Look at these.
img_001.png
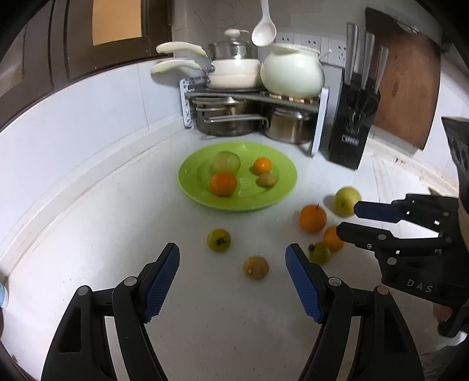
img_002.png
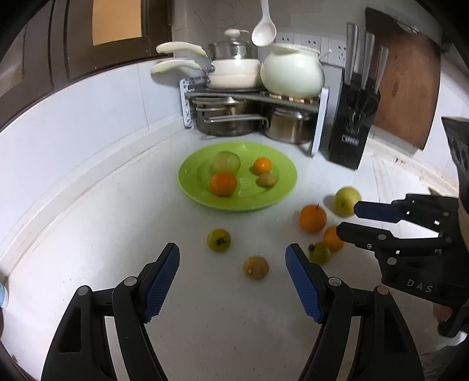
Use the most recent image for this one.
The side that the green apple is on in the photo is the right.
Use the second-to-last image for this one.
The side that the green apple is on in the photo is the right.
